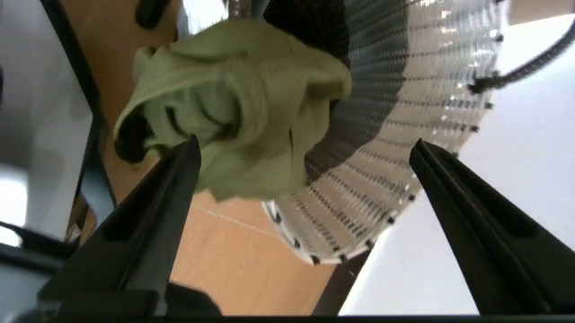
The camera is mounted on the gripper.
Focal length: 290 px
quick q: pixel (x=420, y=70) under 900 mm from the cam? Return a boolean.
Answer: True
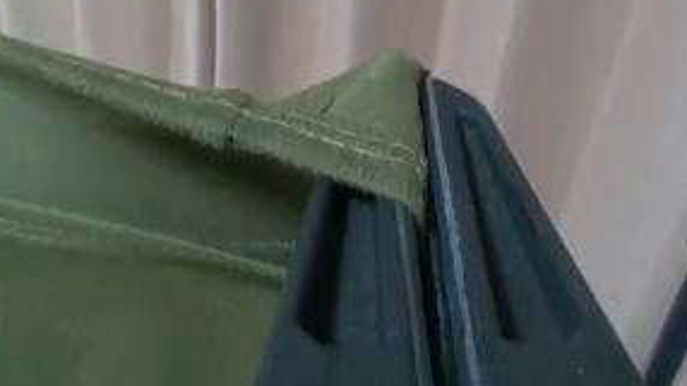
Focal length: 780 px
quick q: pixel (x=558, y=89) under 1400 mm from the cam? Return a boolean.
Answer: True
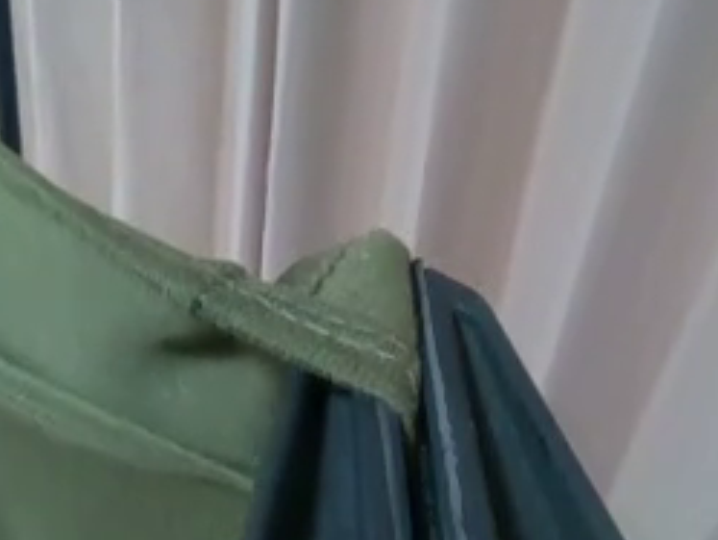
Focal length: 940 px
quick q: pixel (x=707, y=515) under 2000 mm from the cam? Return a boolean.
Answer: True
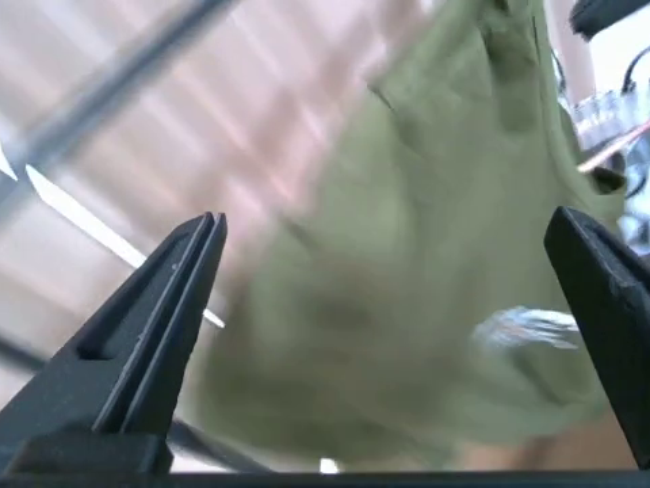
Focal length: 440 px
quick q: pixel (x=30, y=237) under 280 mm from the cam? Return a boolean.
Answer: False
